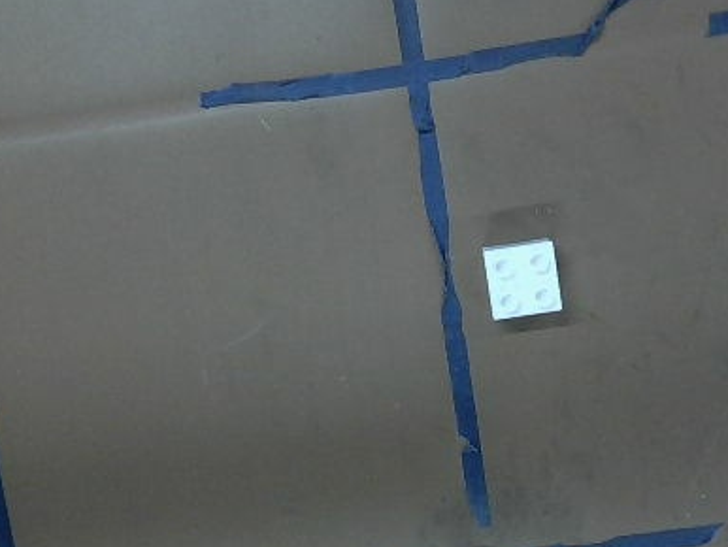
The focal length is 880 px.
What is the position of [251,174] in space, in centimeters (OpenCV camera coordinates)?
(-5.2, -4.7, 41.9)

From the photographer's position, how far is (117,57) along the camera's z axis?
1.383 feet

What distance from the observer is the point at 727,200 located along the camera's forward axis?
38.9cm

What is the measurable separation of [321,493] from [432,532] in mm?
58

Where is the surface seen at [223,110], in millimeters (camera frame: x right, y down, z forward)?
(-65, -76, 418)

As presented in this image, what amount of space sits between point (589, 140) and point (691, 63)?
5.7 centimetres

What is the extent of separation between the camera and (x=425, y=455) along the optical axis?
0.42 metres

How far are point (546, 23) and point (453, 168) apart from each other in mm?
78

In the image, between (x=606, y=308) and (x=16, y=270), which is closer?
(x=606, y=308)

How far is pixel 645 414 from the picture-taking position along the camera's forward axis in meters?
0.41

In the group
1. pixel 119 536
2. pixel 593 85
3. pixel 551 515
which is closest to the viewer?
pixel 593 85

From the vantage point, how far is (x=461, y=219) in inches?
16.05

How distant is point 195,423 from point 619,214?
0.746 ft

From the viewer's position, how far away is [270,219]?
42.0cm

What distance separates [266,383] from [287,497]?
57 mm

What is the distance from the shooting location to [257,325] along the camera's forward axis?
1.403ft

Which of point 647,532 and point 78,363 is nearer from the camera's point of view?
point 647,532

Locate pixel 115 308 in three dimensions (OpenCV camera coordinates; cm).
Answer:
(-11.9, 1.7, 43.7)

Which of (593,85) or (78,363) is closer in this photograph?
(593,85)

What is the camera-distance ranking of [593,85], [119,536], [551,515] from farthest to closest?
[119,536] → [551,515] → [593,85]

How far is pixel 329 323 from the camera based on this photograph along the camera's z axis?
42.2 centimetres

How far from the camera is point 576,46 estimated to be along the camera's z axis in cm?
39.1

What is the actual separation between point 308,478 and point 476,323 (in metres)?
0.11
